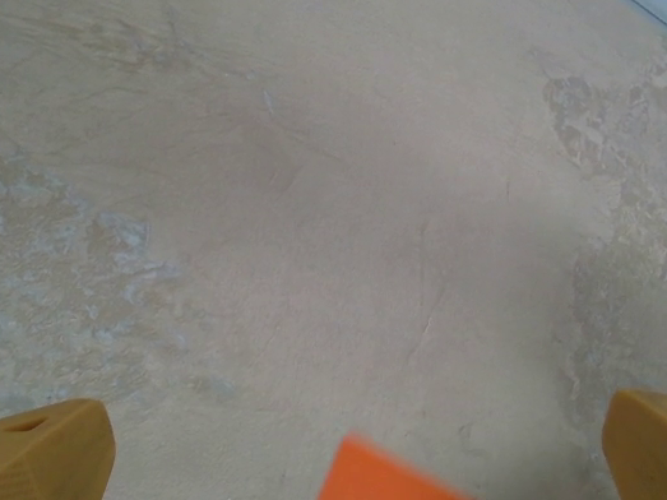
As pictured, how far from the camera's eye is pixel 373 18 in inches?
12.21

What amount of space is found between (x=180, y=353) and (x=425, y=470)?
0.449 feet

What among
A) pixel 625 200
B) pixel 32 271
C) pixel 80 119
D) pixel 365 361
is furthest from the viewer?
pixel 625 200

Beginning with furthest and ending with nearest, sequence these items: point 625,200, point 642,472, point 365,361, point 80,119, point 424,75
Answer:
point 625,200, point 424,75, point 365,361, point 80,119, point 642,472

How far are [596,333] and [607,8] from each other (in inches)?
11.67

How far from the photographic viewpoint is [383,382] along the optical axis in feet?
0.843

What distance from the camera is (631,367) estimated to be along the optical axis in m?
0.335

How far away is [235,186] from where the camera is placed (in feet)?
0.814

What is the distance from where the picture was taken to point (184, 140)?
0.242 m

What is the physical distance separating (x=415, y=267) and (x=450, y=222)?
40 millimetres

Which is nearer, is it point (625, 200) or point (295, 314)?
point (295, 314)

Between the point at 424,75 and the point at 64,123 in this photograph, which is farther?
the point at 424,75

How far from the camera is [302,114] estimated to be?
273mm

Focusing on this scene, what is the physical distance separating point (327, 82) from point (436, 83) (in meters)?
0.080

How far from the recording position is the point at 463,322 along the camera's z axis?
0.938ft

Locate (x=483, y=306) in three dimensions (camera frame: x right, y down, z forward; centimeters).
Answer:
(9.0, 3.4, 29.4)

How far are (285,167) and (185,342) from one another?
10.1 centimetres

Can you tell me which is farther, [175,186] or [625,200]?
[625,200]

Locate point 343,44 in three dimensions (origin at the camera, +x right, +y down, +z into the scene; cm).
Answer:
(0.6, -12.4, 29.6)

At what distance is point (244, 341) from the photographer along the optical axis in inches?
9.19

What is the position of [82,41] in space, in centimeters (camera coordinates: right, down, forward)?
(-11.9, -9.8, 23.3)

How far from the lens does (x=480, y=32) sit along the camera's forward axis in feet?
1.142

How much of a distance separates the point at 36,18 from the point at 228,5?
3.70 inches
